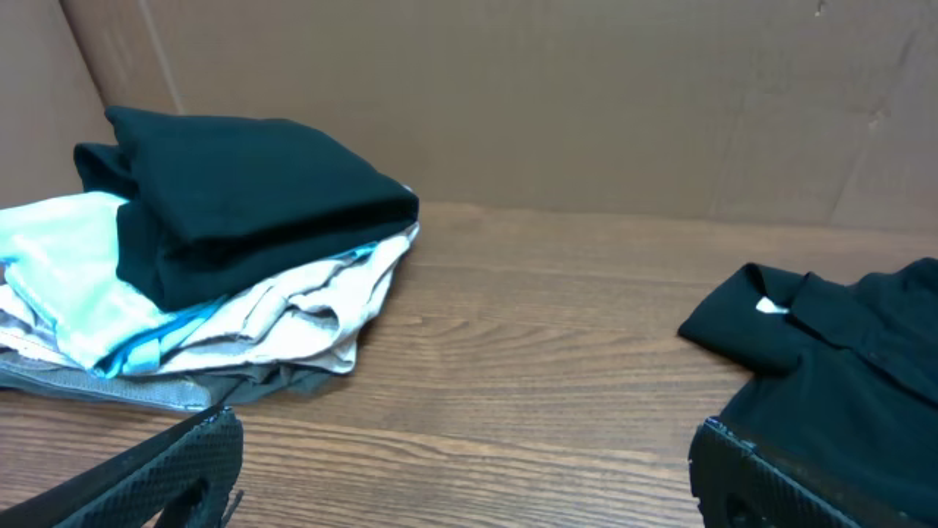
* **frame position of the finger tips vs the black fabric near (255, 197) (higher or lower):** lower
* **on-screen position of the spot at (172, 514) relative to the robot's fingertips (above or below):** below
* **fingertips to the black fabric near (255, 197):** 12 in
